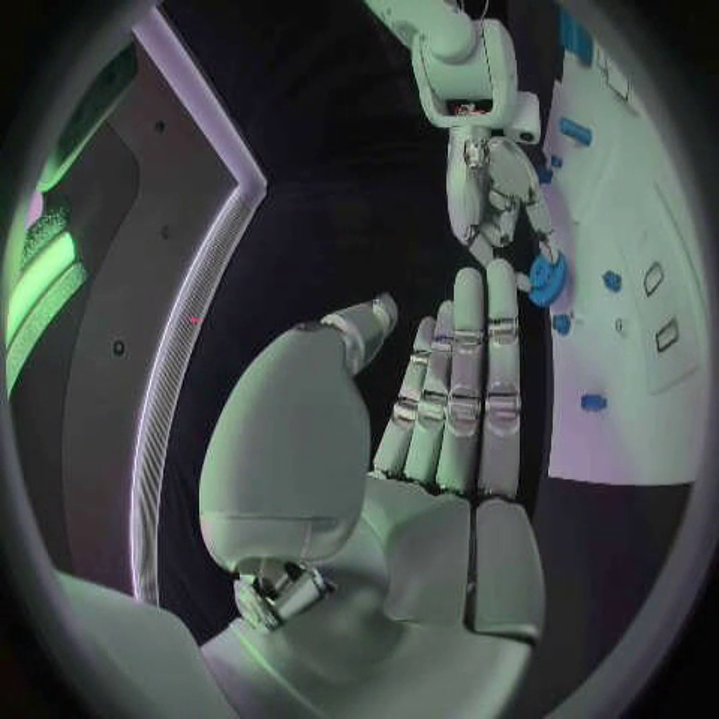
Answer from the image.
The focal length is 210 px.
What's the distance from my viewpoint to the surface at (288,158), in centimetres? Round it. ~101 cm.
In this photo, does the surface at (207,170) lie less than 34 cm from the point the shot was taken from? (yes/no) No.
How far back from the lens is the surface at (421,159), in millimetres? ~759 mm.
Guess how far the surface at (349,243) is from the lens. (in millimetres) ~747 mm.
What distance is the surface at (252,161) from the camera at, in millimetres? ~1054 mm.
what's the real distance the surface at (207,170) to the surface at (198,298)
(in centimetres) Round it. ~69 cm.
